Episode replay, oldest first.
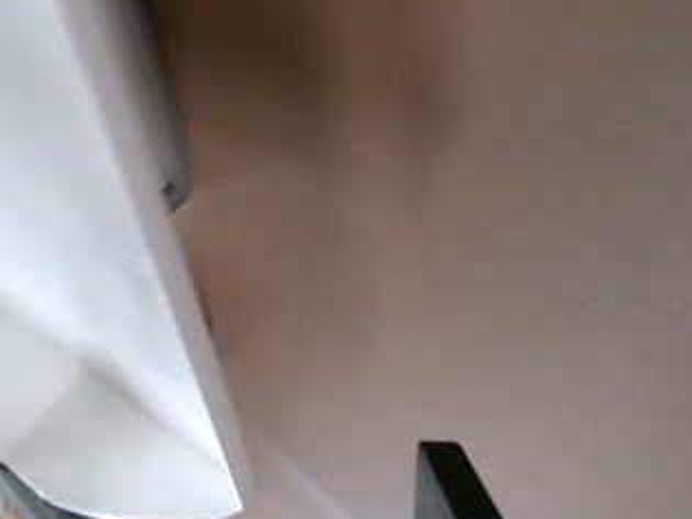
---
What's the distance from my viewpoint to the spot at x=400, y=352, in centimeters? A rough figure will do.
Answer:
The distance from the camera to the spot at x=400, y=352 is 51 cm.
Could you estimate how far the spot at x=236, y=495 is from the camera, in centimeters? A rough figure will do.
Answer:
In this image, the depth of the spot at x=236, y=495 is roughly 44 cm.
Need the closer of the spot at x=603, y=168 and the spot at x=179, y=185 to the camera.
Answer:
In this photo, of the spot at x=603, y=168 and the spot at x=179, y=185, the one closer to the camera is the spot at x=603, y=168.
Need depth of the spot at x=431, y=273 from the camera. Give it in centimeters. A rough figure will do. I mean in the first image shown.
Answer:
Along the camera's viewing axis, the spot at x=431, y=273 is 45 cm out.
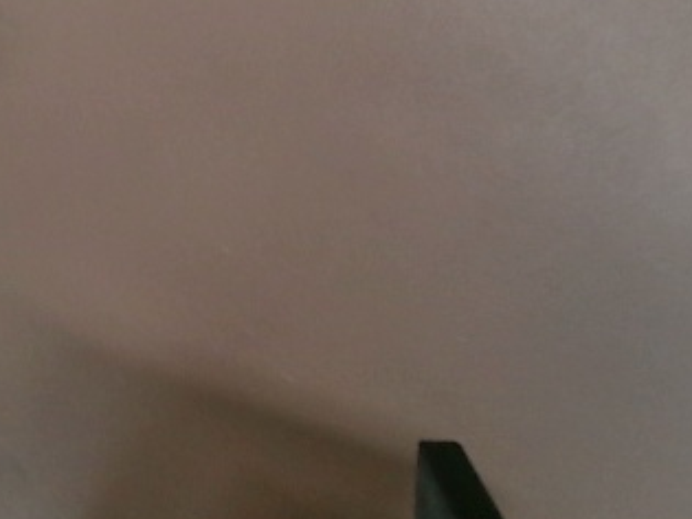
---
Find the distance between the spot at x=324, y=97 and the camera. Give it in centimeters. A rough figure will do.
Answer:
The range from the camera to the spot at x=324, y=97 is 40 cm.
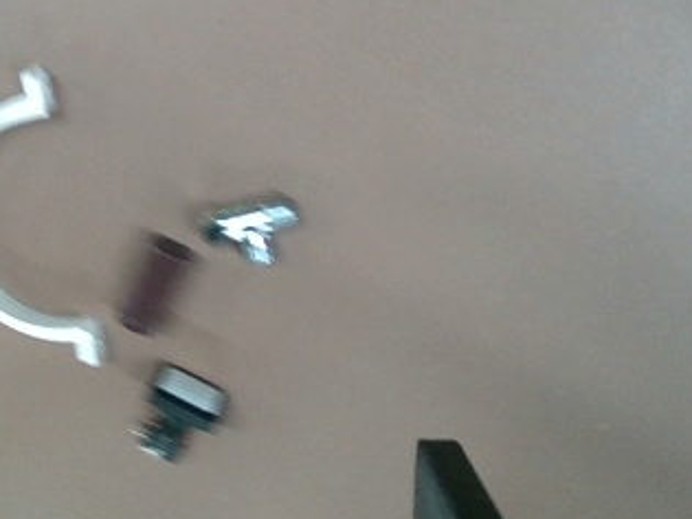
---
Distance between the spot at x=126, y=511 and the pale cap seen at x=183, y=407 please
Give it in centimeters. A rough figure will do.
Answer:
Measured point to point, the spot at x=126, y=511 and the pale cap seen at x=183, y=407 are 11 cm apart.
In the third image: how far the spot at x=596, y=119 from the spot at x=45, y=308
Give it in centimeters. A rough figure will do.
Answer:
The spot at x=596, y=119 and the spot at x=45, y=308 are 38 cm apart.
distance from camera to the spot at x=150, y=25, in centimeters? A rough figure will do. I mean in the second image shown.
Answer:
From where the picture was taken, the spot at x=150, y=25 is about 38 cm away.
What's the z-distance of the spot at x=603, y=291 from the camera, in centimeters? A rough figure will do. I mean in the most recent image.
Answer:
The spot at x=603, y=291 has a depth from the camera of 57 cm.
